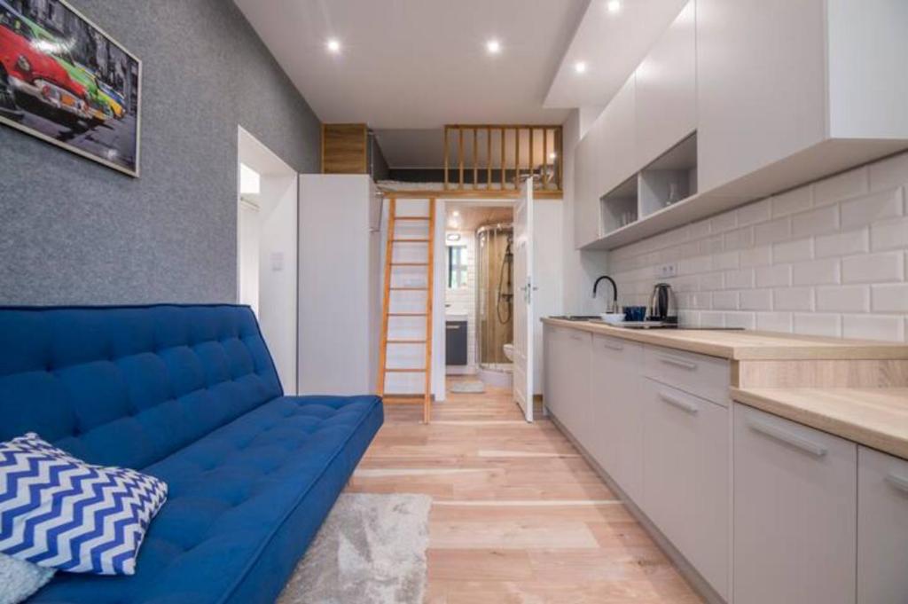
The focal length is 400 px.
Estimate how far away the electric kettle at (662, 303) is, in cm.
229.5
